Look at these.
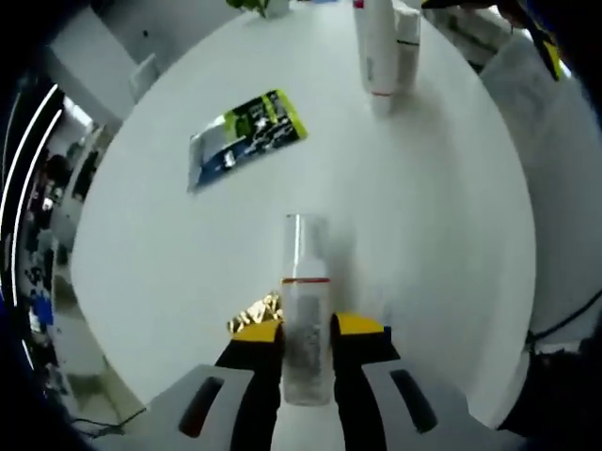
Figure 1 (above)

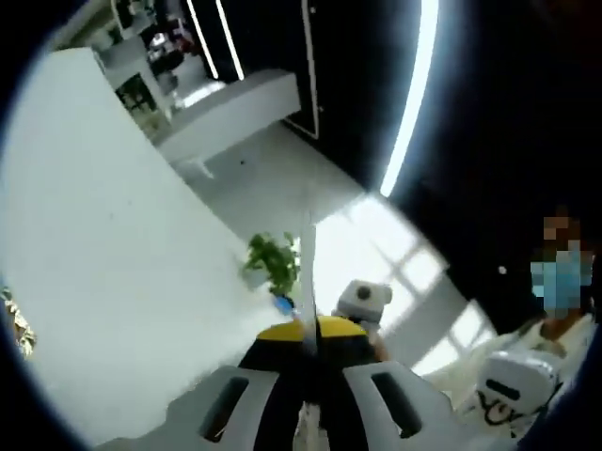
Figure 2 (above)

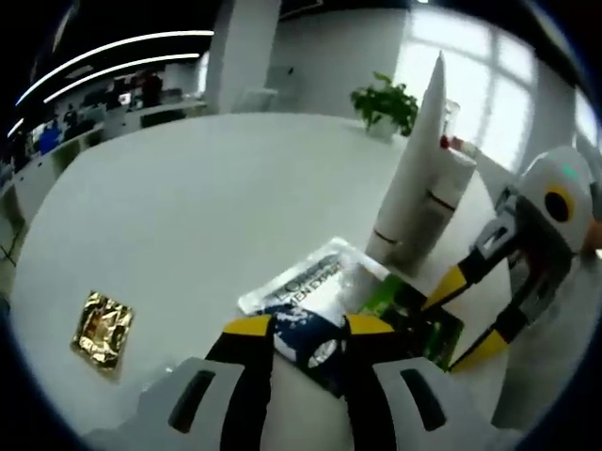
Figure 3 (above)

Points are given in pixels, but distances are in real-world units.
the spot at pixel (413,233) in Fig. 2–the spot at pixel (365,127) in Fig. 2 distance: 1.687 meters
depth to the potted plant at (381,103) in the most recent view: 0.748 meters
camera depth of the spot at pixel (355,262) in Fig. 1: 0.155 meters
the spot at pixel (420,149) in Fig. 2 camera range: 2.073 meters
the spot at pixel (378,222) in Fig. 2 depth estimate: 2.711 meters
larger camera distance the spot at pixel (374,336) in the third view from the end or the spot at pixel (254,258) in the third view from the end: The spot at pixel (254,258) in the third view from the end
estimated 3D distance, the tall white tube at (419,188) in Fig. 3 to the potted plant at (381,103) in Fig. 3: 0.853 meters
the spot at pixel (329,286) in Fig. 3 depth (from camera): 0.152 meters
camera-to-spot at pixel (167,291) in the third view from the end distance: 0.186 meters
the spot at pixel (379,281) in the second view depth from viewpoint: 2.379 meters
